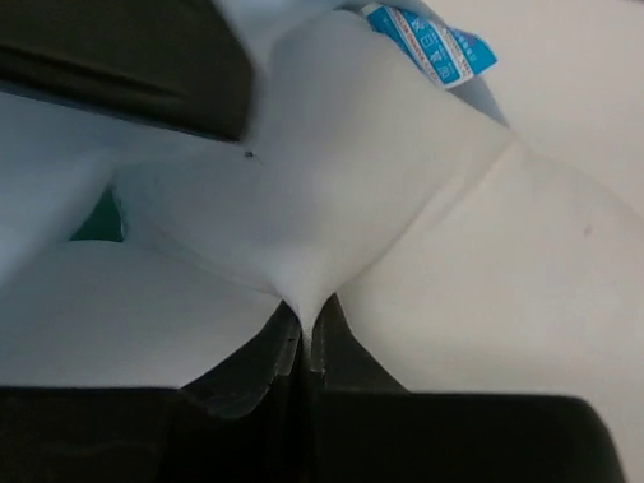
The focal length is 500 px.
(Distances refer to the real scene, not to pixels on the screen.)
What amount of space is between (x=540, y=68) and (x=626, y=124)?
0.08 metres

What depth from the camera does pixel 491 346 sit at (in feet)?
0.77

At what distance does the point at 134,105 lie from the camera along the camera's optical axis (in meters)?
0.07

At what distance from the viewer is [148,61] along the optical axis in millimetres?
74

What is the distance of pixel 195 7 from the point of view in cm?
7.8

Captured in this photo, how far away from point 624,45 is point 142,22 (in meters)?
0.46

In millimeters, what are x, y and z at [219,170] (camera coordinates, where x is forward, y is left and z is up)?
(179, 36, 25)

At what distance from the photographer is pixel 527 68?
404mm

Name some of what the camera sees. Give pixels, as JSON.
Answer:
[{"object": "blue tag", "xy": [431, 41]}]

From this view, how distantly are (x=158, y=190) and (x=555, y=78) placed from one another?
13.87 inches

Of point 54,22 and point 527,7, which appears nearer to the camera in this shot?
point 54,22

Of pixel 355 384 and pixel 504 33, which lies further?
pixel 504 33

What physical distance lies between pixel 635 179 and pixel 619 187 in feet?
0.06

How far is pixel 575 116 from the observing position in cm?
39.1

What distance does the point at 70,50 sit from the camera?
68 millimetres

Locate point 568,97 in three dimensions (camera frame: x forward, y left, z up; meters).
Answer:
(0.396, -0.198, 0.116)

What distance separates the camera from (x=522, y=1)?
42.4 cm

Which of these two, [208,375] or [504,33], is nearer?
[208,375]
